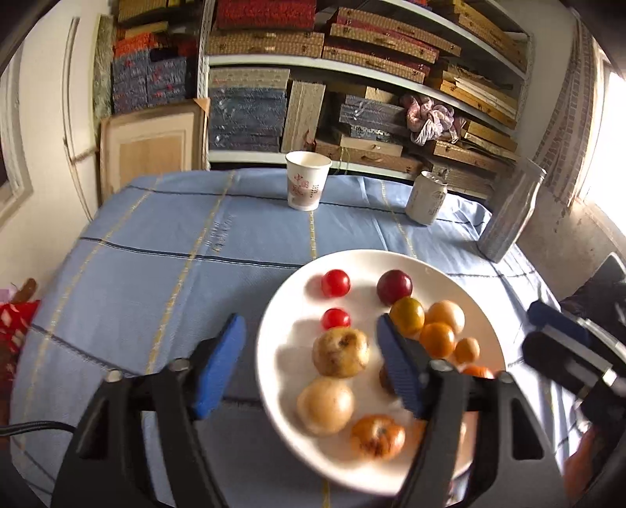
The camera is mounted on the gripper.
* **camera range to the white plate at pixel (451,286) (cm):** 25.9
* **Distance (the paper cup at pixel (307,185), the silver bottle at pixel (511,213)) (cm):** 37.0
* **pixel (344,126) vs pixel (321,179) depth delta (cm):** 73.0
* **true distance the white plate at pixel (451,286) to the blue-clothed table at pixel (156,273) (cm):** 36.1
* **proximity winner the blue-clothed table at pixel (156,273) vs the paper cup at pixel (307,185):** blue-clothed table
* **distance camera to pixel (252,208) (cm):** 38.0
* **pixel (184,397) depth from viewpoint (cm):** 5.8
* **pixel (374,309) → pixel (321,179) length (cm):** 21.6
